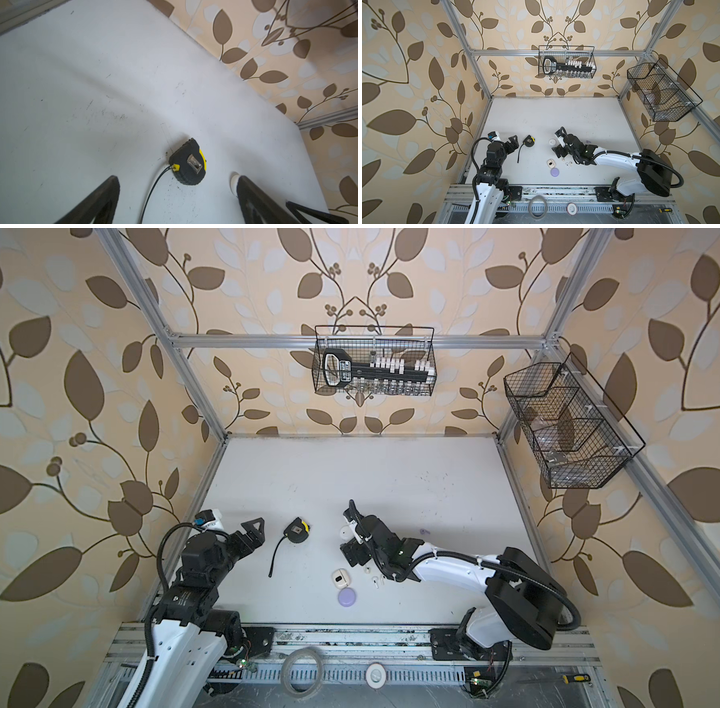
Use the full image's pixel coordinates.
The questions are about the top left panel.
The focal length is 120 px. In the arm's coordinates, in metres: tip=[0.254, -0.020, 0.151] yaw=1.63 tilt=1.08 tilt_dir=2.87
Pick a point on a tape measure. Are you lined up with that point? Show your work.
Tape measure: pixel (187, 164)
Where the gripper would land, going straight down: (130, 187)
Offset right in the image ≈ 0.089 m
Offset up in the image ≈ 0.033 m
Image right, in the arm's axes = (cos(yaw), sin(yaw)) = (cos(1.63), sin(1.63)) = (-0.059, 0.998)
Image up, in the arm's axes = (-sin(yaw), cos(yaw)) = (-0.998, -0.059)
Move = offset right · image right + offset up · image up = 0.089 · (-0.059, 0.998) + 0.033 · (-0.998, -0.059) = (-0.038, 0.087) m
New position = tip + move = (0.254, -0.020) + (-0.038, 0.087) = (0.216, 0.067) m
Distance to move = √((-0.038)² + 0.087²) = 0.095 m
Lined up (within 0.02 m)? 0.095 ≥ 0.02, so no
